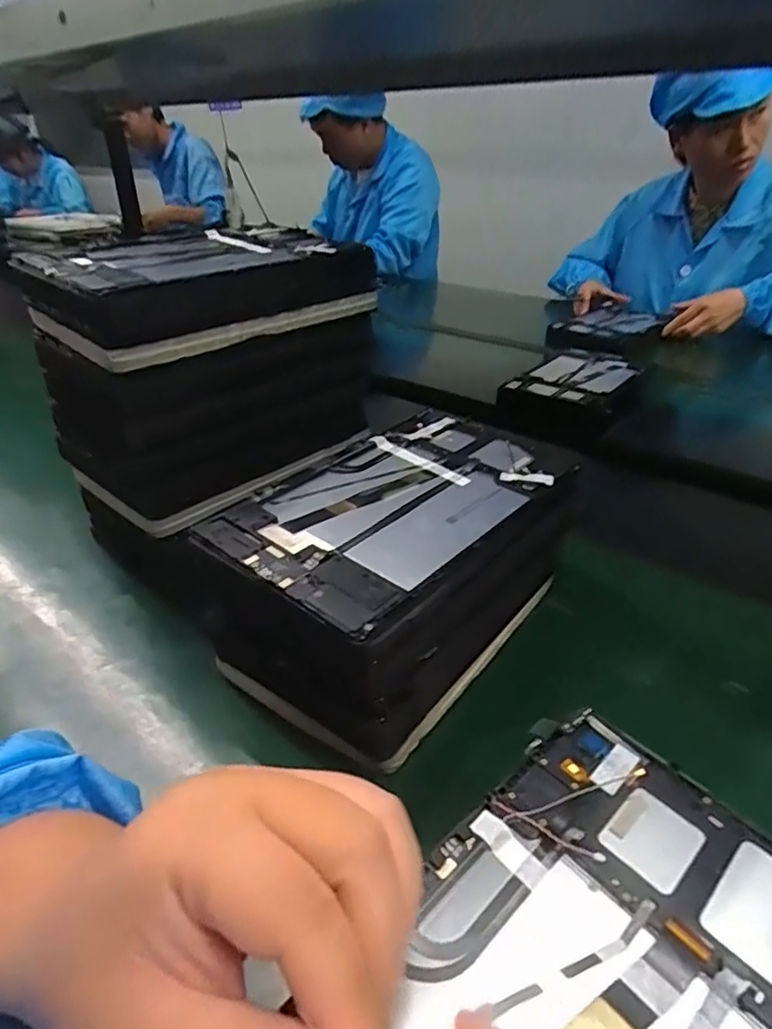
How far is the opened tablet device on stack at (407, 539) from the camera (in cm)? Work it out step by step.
Endpoints: (233, 610), (552, 450)
Actual size ≈ 24.2 cm
Size in the image = √((552 − 233)² + (610 − 450)²) = 357 px
Focal length ≈ 600 px
Depth = focal length × actual size ÷ size in the image = 600 × 24.2 ÷ 357 = 40.7 cm
